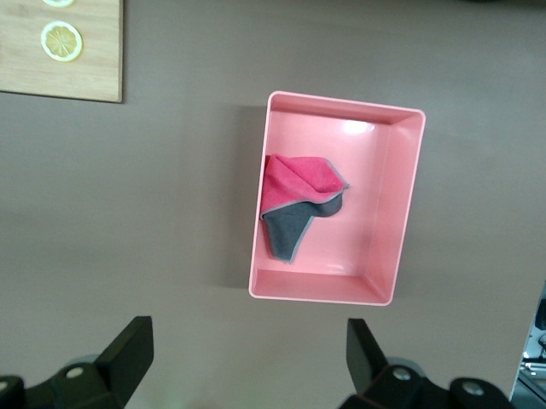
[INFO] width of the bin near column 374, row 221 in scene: 25.2 cm
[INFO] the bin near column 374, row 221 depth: 62.6 cm
